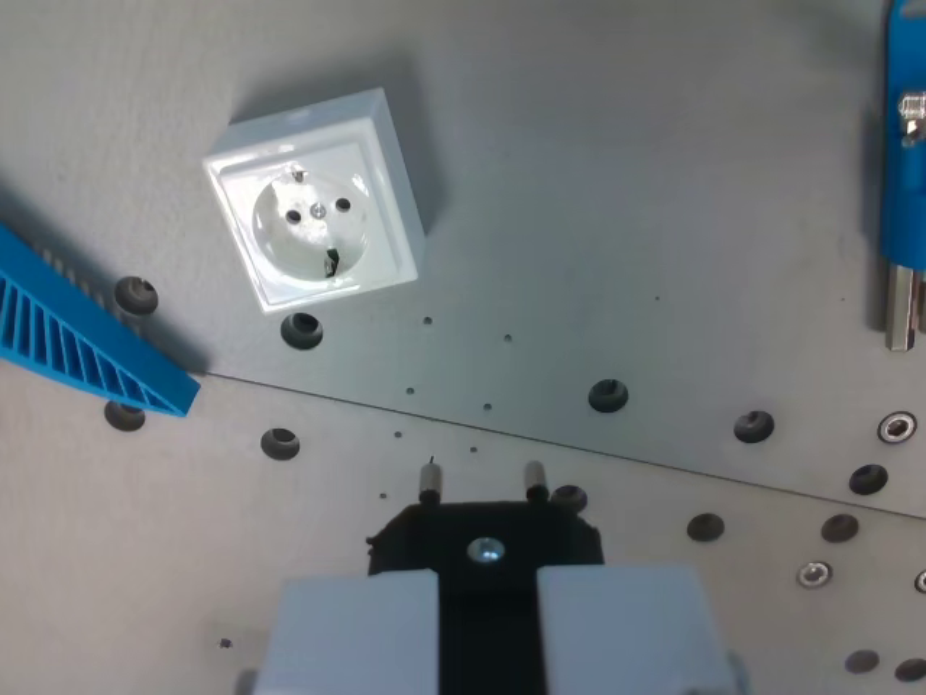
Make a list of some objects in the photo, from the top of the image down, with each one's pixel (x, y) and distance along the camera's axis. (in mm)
white power socket: [317, 203], 320 mm
blue plastic part: [49, 327], 350 mm

